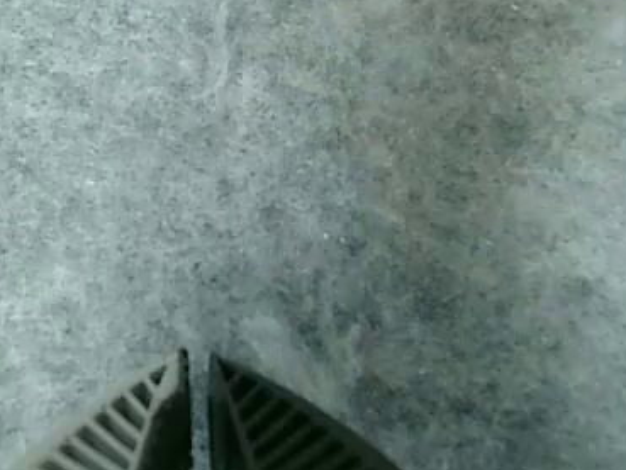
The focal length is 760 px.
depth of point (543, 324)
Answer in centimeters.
13.0 centimeters, roughly.
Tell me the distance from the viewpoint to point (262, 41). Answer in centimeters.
Around 13.6 centimeters.
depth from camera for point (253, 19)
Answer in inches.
Roughly 5.4 inches.
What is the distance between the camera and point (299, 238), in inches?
It's roughly 5.2 inches from the lens.
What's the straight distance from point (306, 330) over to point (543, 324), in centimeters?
That's roughly 4.0 centimeters.
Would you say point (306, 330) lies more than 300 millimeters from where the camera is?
no
